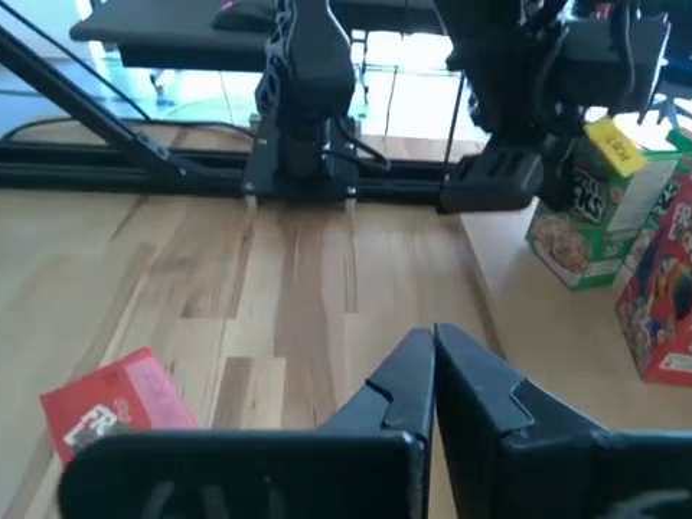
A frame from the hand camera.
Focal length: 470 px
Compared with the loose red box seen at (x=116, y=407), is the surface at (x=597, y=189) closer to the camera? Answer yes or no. no
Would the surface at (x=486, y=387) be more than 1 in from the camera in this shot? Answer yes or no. yes
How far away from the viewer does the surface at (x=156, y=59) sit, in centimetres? 79.7 cm
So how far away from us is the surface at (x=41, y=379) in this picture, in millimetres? 339 mm
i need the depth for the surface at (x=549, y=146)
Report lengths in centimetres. 28.2 cm
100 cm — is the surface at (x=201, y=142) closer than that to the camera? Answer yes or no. yes
